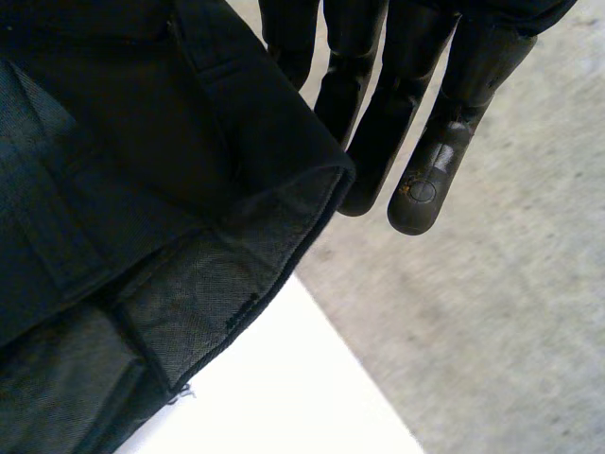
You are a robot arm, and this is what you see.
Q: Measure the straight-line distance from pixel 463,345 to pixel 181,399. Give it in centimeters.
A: Around 45.0 centimeters, point to point.
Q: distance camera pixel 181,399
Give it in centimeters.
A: 34.2 centimeters from the camera.
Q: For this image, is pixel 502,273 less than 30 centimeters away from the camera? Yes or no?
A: no
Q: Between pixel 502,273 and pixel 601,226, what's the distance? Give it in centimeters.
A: They're about 14.1 centimeters apart.
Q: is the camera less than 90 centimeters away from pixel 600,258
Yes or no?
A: yes
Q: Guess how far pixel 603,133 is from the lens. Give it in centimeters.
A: Maybe 50.0 centimeters.
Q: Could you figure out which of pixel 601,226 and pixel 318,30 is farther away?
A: Pixel 318,30 is farther.
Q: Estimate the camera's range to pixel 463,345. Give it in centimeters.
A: Looks like 59.2 centimeters.
